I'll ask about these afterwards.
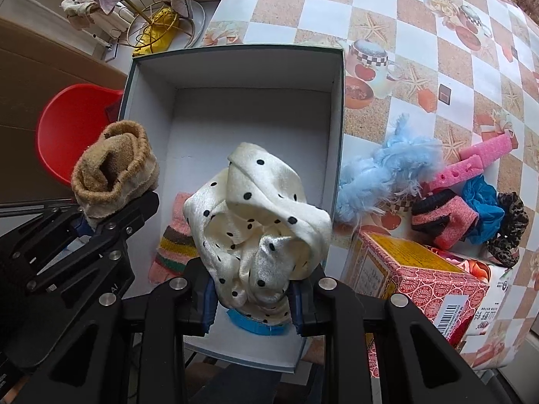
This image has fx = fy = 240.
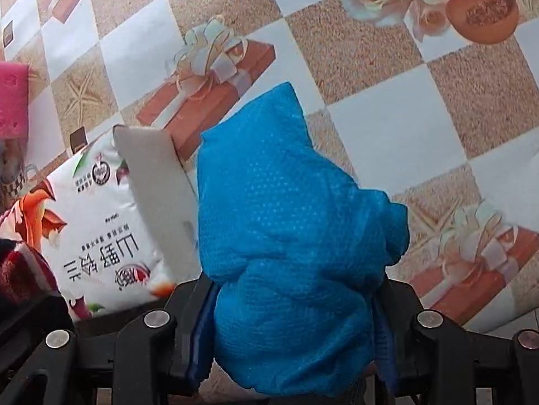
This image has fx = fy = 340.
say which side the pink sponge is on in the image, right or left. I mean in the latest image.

Left

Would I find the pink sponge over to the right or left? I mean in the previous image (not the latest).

Right

